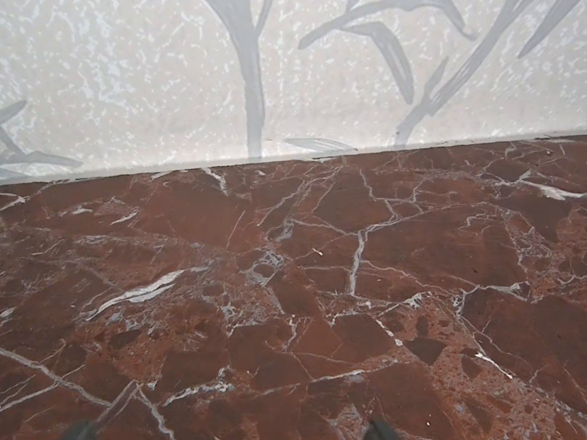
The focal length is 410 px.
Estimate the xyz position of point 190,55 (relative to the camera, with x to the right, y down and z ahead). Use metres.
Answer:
(-0.126, -0.186, 0.483)

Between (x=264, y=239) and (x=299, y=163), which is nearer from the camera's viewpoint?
(x=264, y=239)

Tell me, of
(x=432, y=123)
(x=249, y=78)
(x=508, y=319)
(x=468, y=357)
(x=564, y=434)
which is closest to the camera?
(x=564, y=434)

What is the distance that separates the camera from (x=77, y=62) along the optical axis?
1.502 feet

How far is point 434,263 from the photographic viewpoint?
1.413ft

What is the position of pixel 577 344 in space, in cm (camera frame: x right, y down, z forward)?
(22.2, 9.3, 37.6)

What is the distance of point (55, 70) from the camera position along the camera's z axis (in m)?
0.458

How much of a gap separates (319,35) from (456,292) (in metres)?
0.306

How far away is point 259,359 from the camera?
1.131 feet

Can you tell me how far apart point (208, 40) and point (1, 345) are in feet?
1.216

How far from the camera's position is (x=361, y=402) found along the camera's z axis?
1.069ft

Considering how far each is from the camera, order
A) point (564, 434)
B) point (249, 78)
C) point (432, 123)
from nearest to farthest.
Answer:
point (564, 434)
point (249, 78)
point (432, 123)

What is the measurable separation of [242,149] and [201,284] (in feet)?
0.760

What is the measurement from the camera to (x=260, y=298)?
1.277ft

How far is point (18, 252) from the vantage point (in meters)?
0.412

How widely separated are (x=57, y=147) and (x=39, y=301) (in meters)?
0.235

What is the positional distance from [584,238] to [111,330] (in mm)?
468

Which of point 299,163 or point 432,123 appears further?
point 432,123

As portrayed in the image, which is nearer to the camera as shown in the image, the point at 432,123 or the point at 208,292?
the point at 208,292

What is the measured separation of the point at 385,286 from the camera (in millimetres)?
407

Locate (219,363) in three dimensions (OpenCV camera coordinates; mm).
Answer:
(-64, 111, 340)

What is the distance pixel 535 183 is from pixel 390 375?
0.311 metres

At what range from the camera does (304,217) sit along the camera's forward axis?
471 mm
